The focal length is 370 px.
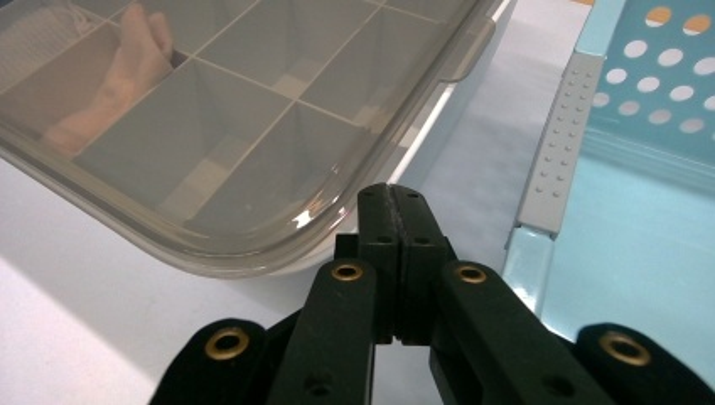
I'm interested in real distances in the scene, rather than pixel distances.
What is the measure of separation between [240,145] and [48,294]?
0.12m

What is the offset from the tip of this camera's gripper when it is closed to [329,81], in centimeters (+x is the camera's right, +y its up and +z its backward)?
(-2.2, 6.6, -6.8)

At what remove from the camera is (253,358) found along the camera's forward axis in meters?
0.06

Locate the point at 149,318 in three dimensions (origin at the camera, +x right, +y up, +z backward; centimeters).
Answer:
(-9.7, -5.4, -17.1)

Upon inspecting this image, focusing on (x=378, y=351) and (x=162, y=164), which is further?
(x=162, y=164)

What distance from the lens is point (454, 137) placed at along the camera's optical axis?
8.70 inches

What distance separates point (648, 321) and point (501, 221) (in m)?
0.07

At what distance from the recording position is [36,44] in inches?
7.90

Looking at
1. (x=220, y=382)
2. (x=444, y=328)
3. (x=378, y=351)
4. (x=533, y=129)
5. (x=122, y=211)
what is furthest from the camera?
(x=533, y=129)

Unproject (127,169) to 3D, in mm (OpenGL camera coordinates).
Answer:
(-111, 16, -177)

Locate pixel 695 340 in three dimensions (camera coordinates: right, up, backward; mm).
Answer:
(147, -60, -159)

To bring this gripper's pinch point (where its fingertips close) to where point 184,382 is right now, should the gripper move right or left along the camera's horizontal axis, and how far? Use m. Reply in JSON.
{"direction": "left", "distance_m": 0.033}

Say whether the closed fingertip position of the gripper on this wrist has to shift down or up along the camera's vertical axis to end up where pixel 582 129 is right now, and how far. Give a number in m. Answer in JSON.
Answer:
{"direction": "up", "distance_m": 0.029}

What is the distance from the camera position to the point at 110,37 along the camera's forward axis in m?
0.20

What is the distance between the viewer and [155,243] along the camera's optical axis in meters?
0.11

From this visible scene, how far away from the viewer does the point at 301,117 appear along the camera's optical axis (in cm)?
16.5

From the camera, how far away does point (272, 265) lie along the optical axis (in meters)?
0.11

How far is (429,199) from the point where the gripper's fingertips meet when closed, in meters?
0.09

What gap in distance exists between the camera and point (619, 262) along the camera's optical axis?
0.18m

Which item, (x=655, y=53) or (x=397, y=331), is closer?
(x=397, y=331)

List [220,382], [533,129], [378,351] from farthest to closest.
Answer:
[533,129] → [378,351] → [220,382]

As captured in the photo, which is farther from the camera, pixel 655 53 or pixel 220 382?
pixel 655 53

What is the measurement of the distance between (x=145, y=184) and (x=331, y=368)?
17.4 cm

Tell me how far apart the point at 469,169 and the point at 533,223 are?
0.375 ft

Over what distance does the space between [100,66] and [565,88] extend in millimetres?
227

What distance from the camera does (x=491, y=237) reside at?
0.19 m

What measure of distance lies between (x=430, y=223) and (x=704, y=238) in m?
0.18
